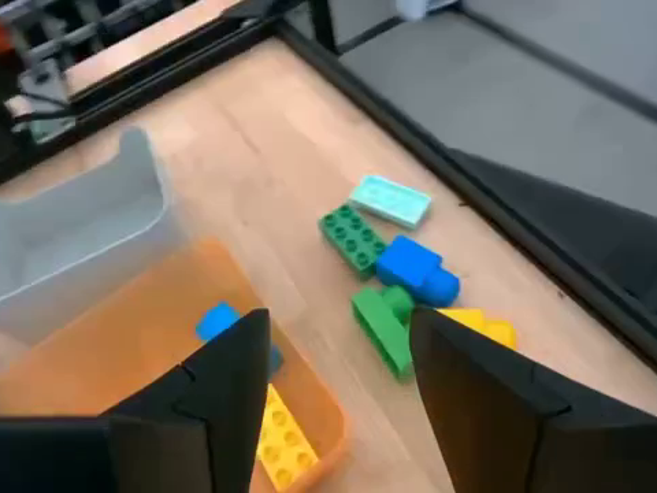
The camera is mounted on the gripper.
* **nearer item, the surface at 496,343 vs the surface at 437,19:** surface at 496,343
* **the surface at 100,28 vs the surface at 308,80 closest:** surface at 308,80
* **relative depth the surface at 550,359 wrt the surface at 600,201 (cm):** -47.2
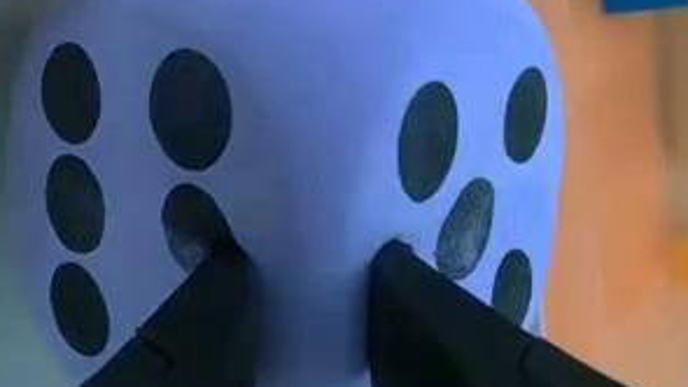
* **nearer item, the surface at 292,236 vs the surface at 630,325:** surface at 292,236
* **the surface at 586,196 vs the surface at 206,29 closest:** surface at 206,29
